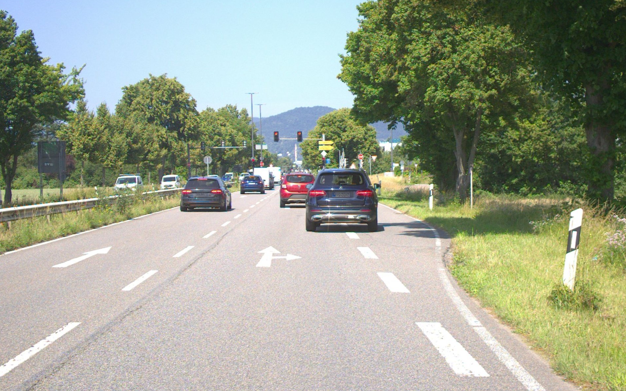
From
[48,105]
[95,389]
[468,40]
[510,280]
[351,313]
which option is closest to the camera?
[95,389]

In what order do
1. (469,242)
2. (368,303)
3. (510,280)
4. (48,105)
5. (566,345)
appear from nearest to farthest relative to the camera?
(566,345)
(368,303)
(510,280)
(469,242)
(48,105)

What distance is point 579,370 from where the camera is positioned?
27.6 feet

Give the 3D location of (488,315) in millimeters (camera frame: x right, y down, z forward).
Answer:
(1911, 1299, 12271)

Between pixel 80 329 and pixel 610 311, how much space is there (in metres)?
5.43

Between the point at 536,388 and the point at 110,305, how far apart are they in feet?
20.9

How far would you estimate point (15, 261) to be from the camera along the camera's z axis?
64.9 ft

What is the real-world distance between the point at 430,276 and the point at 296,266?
2552mm

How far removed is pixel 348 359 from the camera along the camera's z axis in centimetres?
937

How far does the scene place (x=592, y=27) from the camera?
2393 cm

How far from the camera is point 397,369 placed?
8843 mm

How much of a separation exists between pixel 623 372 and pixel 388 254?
13.2 meters

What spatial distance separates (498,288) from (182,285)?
4.27 meters

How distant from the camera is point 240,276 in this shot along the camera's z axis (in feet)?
54.7

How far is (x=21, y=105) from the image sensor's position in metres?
69.3

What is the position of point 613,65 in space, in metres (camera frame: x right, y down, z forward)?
(6.54, -2.82, 24.60)

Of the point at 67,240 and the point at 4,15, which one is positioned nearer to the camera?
the point at 67,240

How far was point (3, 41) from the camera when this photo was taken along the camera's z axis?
70.9m

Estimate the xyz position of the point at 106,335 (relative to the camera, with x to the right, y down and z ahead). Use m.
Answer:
(-1.92, 1.29, 10.53)

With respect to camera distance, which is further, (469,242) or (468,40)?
(468,40)

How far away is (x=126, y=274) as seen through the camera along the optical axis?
681 inches

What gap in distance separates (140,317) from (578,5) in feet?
50.5

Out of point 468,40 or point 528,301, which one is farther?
point 468,40
